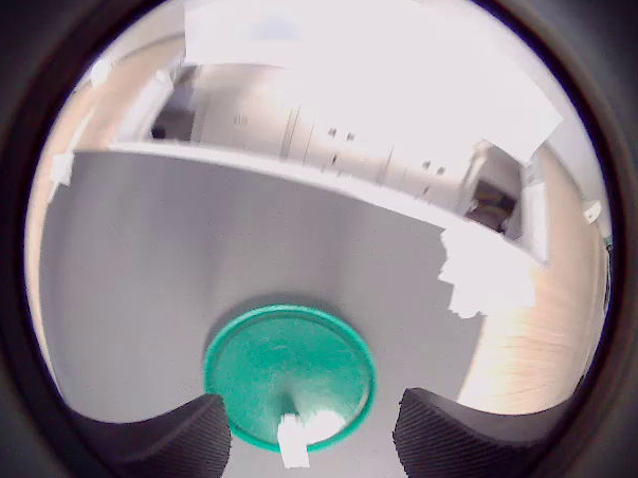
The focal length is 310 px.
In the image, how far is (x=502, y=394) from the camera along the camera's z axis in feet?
0.455

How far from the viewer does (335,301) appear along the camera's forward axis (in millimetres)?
139

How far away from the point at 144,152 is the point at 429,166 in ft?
0.791

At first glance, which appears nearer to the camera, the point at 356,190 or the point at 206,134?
the point at 356,190

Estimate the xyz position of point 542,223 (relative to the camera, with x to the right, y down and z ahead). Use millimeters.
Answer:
(182, -16, 167)

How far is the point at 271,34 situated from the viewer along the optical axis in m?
0.149

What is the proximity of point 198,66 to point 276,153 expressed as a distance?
12.5 cm

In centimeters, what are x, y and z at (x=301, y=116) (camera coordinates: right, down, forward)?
(-1.6, -10.9, 24.5)

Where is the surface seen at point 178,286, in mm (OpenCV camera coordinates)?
(-70, 23, 132)

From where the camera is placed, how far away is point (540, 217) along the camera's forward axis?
0.554 feet

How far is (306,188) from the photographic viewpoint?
146 mm

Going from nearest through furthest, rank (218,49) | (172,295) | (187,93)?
(172,295)
(218,49)
(187,93)

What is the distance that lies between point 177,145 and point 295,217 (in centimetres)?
8.4

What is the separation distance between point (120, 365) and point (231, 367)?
8.3 centimetres

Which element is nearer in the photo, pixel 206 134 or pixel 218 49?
pixel 218 49

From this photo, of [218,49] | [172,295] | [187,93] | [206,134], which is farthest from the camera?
[206,134]

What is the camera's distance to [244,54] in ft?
0.550

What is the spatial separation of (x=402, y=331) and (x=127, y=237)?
0.519ft

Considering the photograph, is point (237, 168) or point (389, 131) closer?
point (237, 168)

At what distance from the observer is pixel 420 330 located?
141mm

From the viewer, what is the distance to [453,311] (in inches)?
5.69

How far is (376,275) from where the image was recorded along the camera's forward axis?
0.143 m

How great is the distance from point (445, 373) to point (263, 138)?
0.236 m
